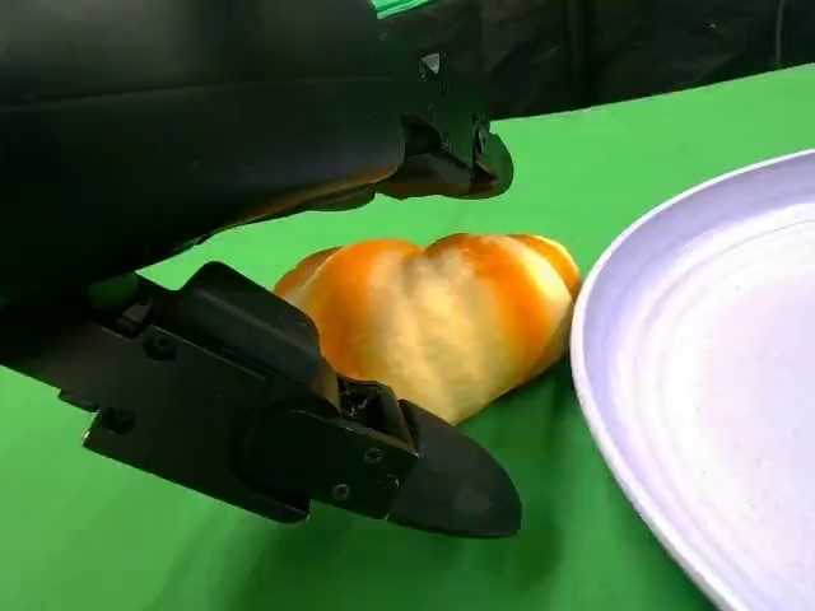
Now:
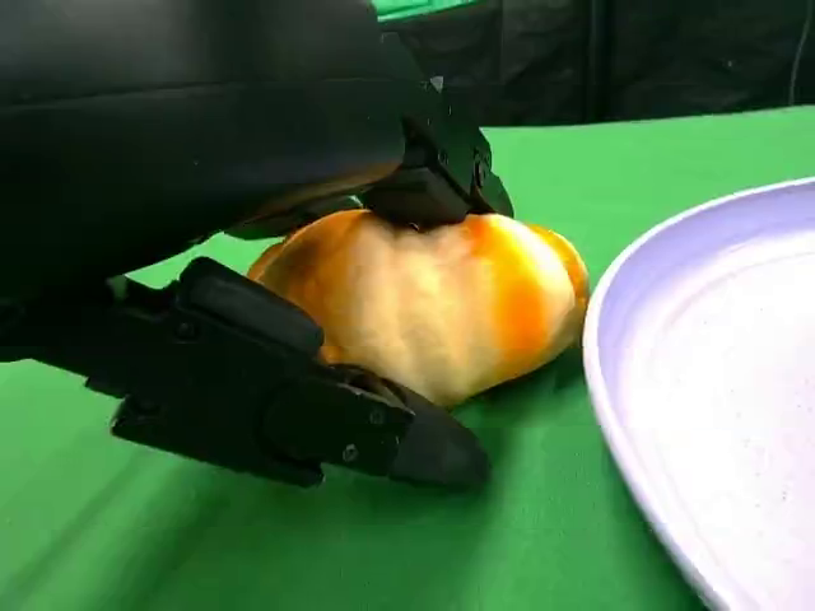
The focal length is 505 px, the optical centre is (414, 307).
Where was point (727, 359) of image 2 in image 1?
[710, 345]
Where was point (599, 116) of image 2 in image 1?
[586, 93]
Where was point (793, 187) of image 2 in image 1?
[764, 171]
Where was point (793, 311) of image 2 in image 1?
[771, 291]
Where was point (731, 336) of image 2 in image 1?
[713, 322]
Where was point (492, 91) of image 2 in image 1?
[477, 80]
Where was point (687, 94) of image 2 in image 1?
[672, 62]
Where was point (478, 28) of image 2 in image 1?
[456, 20]
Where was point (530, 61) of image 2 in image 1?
[512, 47]
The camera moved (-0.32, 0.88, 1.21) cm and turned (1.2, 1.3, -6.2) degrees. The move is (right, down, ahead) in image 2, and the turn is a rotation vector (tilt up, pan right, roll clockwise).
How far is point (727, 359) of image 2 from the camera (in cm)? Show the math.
In image 1: (710, 345)
Lens distortion: small
Corrected for the turn = (710, 345) rotated by (-1.2, -1.3, 6.2) degrees = (689, 386)
Disparity in x = 689 − 727 = -38 px
Pixels from centre = 689 − 414 = 275 px
Depth = (focal length × move right − pixels from centre × move ahead) / disparity = (505 × (-0.32) − 275 × 1.21) / (-38) = (-161.6 − 332.75) / (-38) = -494.35 / (-38) = 13.0 cm
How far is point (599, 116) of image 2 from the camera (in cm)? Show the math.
In image 1: (586, 93)
Lens distortion: small
Corrected for the turn = (586, 93) rotated by (-1.2, -1.3, 6.2) degrees = (593, 126)
Disparity in y = 126 − 116 = 10 px
Pixels from centre = 126 − 307 = -181 px
Depth = (focal length × move down − pixels from centre × move ahead) / disparity = (505 × 0.88 − (-181) × 1.21) / 10 = (444.4 − (-219.01)) / 10 = 663.41 / 10 = 66.3 cm
